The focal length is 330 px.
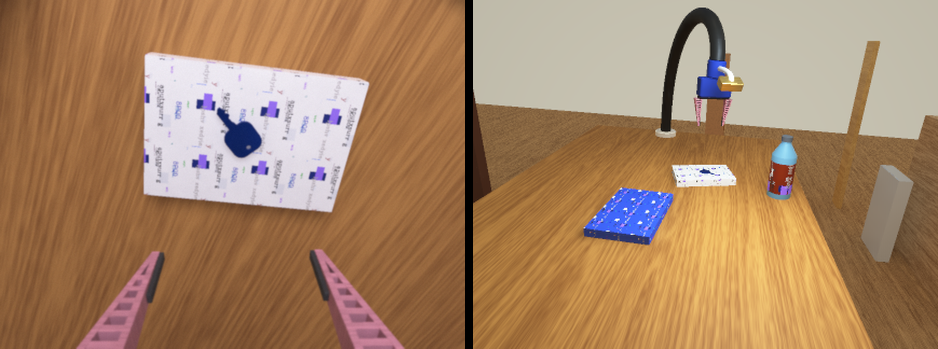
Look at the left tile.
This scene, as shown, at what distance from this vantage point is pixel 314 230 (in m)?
0.349

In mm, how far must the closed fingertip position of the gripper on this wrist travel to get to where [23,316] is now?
370

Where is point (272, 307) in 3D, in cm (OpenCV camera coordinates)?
(4.8, 16.0, 39.5)

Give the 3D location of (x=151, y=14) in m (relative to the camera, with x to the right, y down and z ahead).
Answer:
(-0.063, -0.125, 0.257)

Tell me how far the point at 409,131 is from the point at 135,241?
0.960 ft

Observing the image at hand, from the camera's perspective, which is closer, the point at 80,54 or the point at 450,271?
the point at 80,54

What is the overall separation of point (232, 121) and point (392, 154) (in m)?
0.160

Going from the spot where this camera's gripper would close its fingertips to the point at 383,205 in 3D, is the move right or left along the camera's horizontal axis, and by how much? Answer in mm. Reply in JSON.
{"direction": "right", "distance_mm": 154}

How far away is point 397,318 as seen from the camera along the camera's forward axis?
40.9 centimetres

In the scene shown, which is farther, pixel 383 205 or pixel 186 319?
pixel 186 319

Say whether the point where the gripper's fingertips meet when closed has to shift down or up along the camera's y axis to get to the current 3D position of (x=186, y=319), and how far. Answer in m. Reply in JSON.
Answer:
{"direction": "down", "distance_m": 0.139}

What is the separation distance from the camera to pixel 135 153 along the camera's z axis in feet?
1.006

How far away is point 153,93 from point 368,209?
0.785 ft

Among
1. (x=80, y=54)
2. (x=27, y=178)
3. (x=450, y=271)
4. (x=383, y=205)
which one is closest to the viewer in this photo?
(x=80, y=54)

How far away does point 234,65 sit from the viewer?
0.852 ft

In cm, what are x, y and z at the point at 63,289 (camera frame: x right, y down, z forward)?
(-19.4, 13.1, 37.5)

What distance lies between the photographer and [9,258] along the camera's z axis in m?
0.355

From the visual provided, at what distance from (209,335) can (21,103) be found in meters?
0.332

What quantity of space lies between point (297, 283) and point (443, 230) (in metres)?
0.169

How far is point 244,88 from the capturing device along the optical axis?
0.861 ft

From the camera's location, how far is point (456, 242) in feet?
1.181

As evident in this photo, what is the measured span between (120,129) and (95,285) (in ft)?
0.631

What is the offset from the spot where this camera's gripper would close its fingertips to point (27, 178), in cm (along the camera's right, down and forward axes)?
(-19.9, -3.3, 16.1)

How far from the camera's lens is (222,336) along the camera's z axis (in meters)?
0.415

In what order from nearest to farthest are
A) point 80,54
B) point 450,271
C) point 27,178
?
point 80,54 → point 27,178 → point 450,271

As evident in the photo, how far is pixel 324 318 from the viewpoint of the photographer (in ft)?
1.330

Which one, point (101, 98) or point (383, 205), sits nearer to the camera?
point (101, 98)
